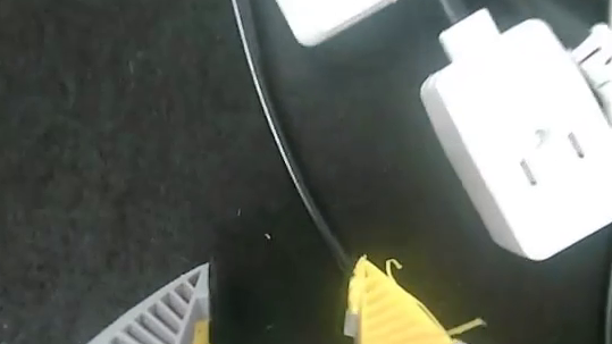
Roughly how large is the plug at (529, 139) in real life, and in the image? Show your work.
Physical size ≈ 5.4 cm
Opposite edges: (463, 21), (584, 237)
Size in pixels = √((584 - 463)² + (237 - 21)²) = 248 px
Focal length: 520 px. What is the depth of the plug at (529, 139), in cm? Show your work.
Depth = focal length · physical size / size in pixels = 520 · 5.4 / 248 = 11.3 cm
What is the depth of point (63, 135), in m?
0.120
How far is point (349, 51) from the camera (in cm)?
12.5
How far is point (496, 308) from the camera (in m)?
0.136
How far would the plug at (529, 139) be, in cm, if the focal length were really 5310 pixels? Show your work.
Depth = focal length · physical size / size in pixels = 5310 · 5.4 / 248 = 115.6 cm
